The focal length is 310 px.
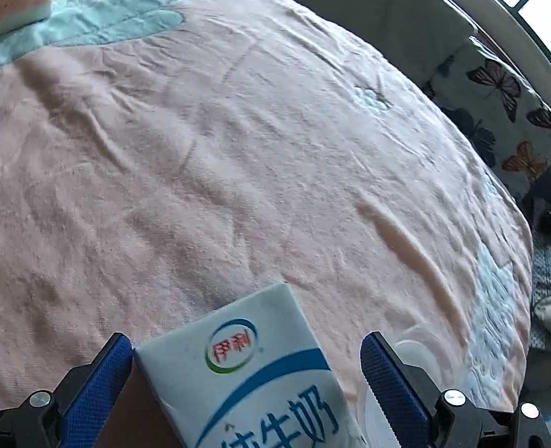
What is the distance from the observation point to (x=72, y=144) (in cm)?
14.7

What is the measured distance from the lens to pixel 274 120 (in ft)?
0.70

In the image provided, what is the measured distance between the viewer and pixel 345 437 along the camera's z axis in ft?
0.31

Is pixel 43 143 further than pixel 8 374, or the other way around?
pixel 43 143

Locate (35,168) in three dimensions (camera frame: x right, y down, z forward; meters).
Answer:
(-0.133, -0.035, 0.132)

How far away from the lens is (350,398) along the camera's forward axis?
147 millimetres

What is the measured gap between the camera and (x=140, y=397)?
0.11 m

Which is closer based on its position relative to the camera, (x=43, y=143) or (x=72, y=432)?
(x=72, y=432)

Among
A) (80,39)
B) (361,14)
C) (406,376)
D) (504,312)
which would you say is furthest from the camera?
(361,14)

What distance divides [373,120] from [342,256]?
154mm

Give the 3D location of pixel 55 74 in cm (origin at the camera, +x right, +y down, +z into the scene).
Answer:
(-15.8, -11.8, 16.5)

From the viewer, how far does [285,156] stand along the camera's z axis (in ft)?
0.66

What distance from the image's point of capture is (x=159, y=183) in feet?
0.52

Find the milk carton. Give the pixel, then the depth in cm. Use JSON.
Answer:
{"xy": [262, 417], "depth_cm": 9.0}

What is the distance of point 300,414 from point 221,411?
3.0cm

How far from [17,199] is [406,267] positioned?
0.25 m

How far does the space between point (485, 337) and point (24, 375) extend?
1.112ft

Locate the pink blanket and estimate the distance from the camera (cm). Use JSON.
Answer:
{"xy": [155, 173], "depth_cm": 15.9}

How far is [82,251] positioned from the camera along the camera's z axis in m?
0.12
